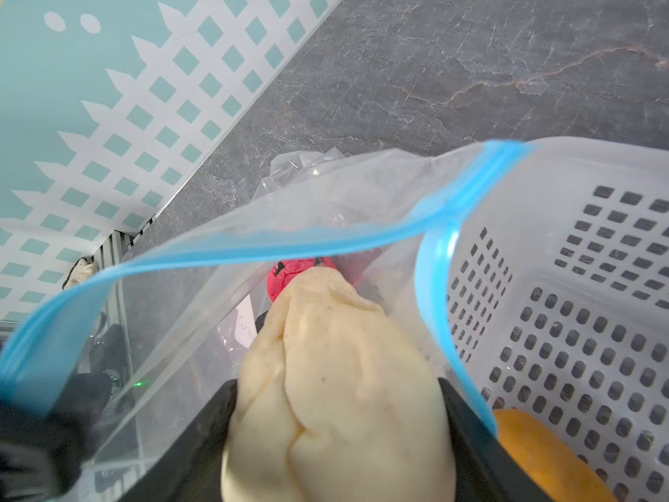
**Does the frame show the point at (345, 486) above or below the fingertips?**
Below

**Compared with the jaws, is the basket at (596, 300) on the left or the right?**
Right

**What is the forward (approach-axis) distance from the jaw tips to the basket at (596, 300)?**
91 millimetres

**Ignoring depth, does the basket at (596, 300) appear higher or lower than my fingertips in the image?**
Higher

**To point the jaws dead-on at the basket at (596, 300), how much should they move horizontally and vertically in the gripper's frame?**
Right 179 millimetres; down 34 millimetres

